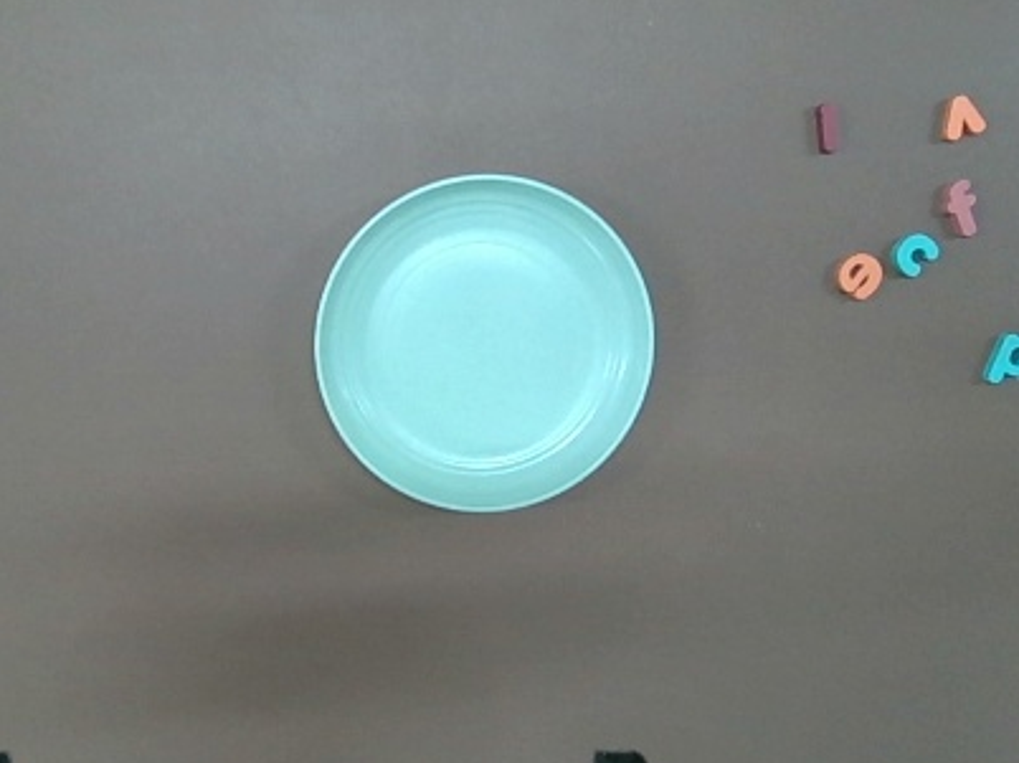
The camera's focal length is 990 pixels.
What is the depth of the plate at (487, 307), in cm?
57.6
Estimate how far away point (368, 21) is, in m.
0.568
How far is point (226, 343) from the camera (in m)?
0.596
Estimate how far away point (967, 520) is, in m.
0.612
